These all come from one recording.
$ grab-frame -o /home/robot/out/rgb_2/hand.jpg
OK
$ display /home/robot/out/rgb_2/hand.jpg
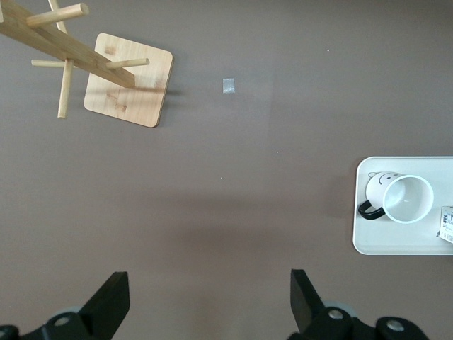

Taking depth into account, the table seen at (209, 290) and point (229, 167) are 29.2 cm apart.
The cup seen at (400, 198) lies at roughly 58.6 cm from the camera.
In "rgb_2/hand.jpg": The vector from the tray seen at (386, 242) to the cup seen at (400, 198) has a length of 10.5 cm.
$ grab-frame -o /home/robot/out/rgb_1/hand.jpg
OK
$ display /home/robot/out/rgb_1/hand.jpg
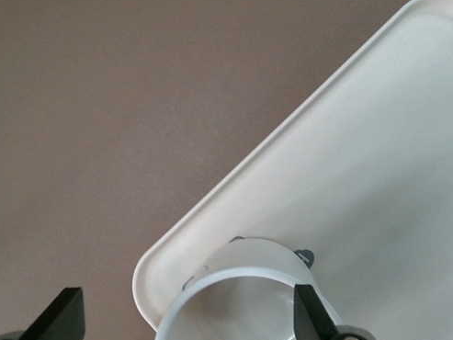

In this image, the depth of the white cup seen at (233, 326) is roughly 25.1 cm.
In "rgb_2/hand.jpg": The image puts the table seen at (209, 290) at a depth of 63.6 cm.
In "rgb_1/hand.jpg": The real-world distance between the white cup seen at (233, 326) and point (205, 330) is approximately 2.0 cm.
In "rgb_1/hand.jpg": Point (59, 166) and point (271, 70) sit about 17.3 cm from each other.
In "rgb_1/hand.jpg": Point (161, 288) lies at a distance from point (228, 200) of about 8.1 cm.
